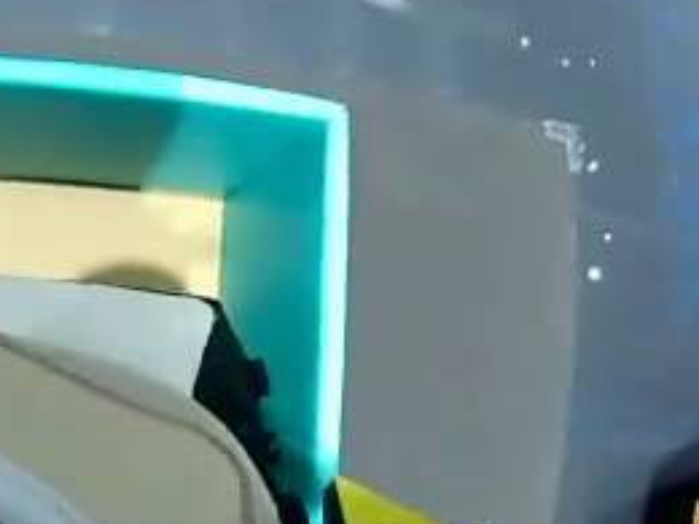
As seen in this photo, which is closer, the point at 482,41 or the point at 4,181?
the point at 4,181

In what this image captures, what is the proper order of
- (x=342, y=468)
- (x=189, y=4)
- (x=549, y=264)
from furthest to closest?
(x=549, y=264) > (x=342, y=468) > (x=189, y=4)

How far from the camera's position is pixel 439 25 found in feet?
1.26

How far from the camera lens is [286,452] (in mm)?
190

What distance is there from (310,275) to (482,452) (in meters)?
0.26

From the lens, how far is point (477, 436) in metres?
0.38

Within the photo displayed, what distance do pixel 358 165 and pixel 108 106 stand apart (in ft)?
0.67

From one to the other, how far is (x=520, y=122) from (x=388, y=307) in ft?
0.60

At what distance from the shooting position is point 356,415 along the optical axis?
34.0 centimetres

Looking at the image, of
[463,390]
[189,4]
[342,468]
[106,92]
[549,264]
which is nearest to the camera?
[106,92]

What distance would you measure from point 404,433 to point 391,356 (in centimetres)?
5.3

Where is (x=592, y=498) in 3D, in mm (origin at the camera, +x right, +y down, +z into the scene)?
(646, 599, 1294)

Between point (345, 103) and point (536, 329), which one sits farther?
point (536, 329)

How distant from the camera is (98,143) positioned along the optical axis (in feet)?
0.65

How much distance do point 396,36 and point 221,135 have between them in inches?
8.61

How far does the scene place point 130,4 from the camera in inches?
11.33

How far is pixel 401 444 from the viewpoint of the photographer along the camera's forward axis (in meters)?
0.35

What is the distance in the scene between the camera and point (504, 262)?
396 mm

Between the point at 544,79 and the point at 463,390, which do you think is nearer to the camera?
the point at 463,390

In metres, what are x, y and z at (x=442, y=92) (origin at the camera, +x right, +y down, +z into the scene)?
(0.066, -0.117, 0.382)

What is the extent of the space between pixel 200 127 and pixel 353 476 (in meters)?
0.24

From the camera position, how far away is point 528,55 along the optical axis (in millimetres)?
429

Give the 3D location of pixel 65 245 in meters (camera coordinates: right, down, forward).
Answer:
(-0.141, -0.009, 0.260)
